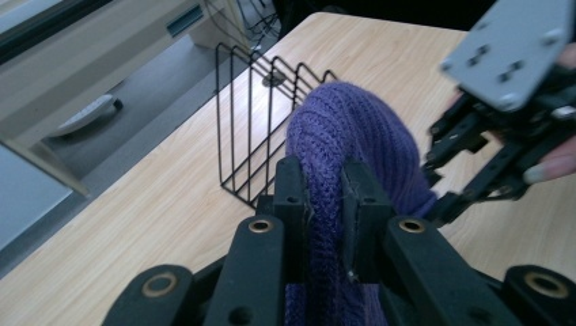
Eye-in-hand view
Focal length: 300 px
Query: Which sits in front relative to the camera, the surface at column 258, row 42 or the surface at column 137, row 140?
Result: surface at column 137, row 140
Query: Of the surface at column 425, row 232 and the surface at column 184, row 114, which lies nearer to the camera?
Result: surface at column 425, row 232
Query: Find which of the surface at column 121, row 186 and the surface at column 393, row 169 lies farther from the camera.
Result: surface at column 121, row 186
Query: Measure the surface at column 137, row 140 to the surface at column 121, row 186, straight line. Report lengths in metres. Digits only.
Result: 1.16
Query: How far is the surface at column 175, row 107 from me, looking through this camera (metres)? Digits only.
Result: 1.62
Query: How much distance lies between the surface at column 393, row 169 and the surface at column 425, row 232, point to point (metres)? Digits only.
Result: 0.08
